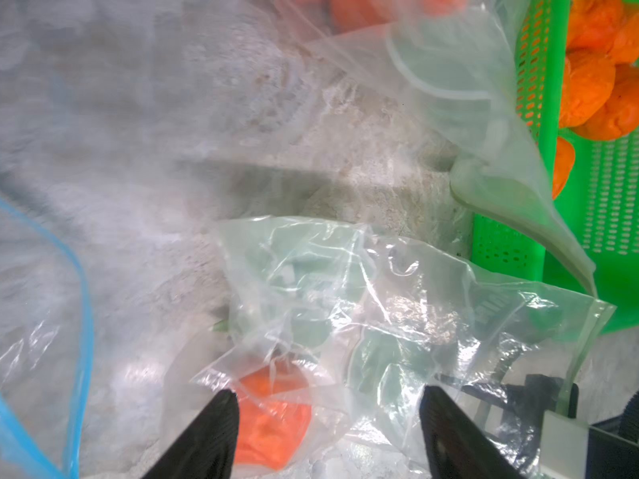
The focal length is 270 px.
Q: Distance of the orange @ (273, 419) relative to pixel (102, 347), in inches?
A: about 5.4 inches
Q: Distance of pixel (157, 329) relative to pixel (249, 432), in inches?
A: about 4.0 inches
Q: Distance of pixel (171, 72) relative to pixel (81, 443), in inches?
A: about 10.5 inches
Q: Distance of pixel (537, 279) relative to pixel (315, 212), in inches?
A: about 8.0 inches
